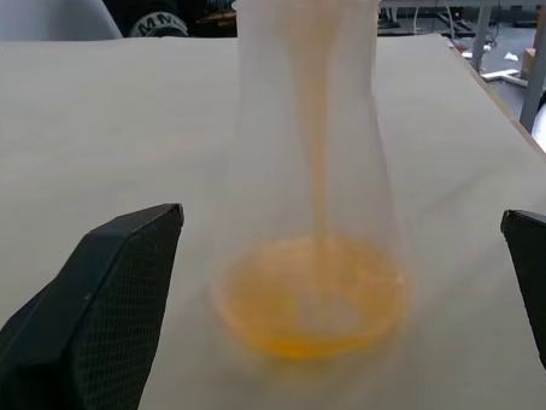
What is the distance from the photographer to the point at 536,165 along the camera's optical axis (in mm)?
324

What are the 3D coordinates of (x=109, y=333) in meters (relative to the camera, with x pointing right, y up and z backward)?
(-0.022, -0.018, -0.067)

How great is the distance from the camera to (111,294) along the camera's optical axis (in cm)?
6.8

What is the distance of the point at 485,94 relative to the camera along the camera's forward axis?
1.458ft

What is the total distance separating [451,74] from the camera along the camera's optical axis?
19.68 inches

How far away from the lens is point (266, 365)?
18.4cm

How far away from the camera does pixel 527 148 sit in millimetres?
346

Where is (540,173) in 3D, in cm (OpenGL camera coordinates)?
(18.6, 2.2, -31.6)

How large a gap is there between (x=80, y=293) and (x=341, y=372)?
13.7 centimetres

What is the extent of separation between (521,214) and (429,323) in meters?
0.115

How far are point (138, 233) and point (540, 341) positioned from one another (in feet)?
0.246

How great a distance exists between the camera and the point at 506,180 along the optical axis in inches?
12.29

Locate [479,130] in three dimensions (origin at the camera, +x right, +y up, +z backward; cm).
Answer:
(17.1, 6.2, -38.0)

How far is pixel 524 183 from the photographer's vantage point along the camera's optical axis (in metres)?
0.307

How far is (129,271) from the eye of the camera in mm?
74
